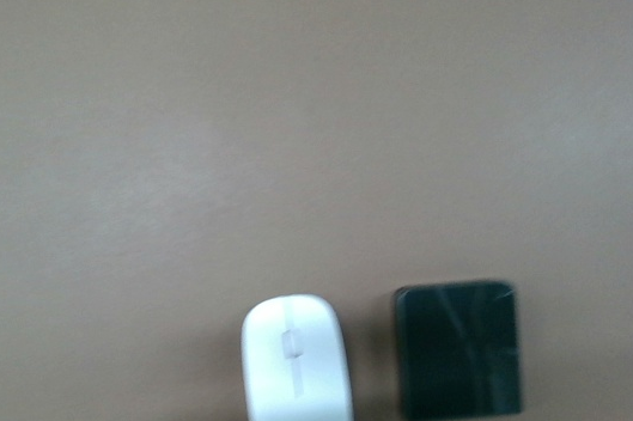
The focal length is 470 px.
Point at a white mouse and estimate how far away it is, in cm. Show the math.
Pixel: (294, 357)
Endpoints: (245, 393), (349, 381)
Size in the image = √((349 - 245)² + (393 - 381)²) = 105 px
Real size ≈ 6.2 cm
Depth = focal length · real size / size in the image = 470 · 6.2 / 105 = 27.8 cm
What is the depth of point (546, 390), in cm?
30.1
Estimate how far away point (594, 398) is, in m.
0.303
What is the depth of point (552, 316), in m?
0.300
